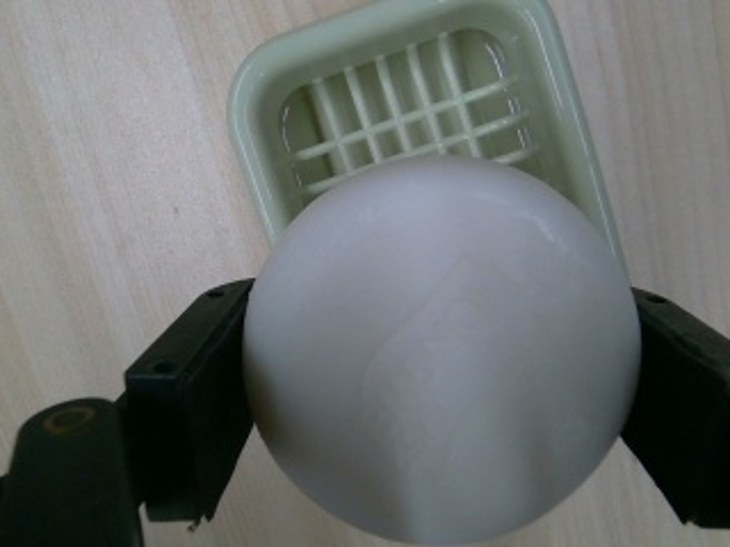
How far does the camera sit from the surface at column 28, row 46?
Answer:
15.6 cm
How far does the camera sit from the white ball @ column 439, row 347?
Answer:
6.6 cm
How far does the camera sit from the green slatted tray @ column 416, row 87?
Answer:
13.6 cm
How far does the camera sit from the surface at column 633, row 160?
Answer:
15.3 cm
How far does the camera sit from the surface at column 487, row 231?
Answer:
6.5 cm
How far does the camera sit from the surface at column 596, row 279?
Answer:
6.8 cm
